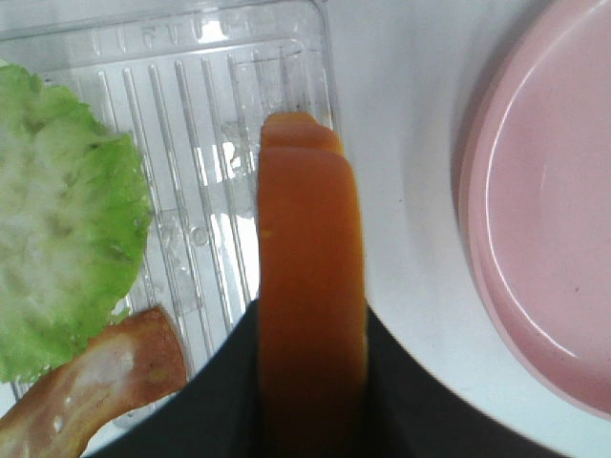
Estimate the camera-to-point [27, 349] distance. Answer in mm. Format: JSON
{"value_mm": 173}
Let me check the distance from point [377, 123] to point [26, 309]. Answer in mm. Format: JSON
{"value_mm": 157}
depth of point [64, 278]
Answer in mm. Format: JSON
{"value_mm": 187}
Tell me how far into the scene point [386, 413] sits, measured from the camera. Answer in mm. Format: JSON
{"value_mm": 71}
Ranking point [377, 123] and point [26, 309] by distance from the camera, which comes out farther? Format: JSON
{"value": "point [377, 123]"}
